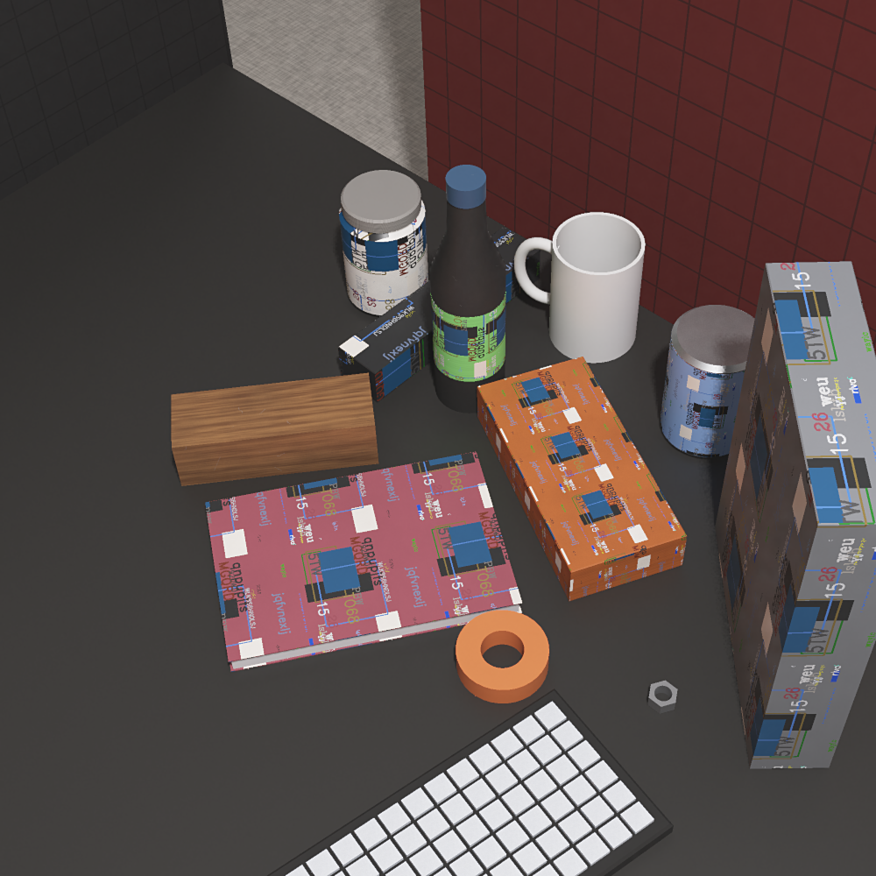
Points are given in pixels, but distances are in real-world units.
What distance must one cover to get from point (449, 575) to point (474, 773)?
0.547 ft

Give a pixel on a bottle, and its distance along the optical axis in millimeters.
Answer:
[467, 296], 1142 millimeters

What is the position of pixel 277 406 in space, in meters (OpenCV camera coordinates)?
(-0.130, -0.026, 1.194)

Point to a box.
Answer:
(801, 515)

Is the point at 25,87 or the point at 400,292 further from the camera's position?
the point at 25,87

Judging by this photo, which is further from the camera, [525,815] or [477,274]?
[477,274]

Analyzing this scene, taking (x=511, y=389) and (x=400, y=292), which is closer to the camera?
(x=511, y=389)

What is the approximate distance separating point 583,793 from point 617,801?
0.023 metres

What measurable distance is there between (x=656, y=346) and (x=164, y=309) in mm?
443

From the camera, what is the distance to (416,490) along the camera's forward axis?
1.179 metres

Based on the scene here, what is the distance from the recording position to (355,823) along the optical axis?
99.8 cm

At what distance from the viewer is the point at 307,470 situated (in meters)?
1.212

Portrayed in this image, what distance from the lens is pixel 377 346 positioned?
1250 millimetres

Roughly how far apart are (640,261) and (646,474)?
186 mm

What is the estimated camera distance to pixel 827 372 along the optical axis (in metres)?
0.882

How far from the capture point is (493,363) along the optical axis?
1211mm

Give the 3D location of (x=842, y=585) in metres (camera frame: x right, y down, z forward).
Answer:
(0.234, 0.086, 0.856)

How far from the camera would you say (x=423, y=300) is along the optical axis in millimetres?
1284

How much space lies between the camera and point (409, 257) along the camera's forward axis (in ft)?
4.178
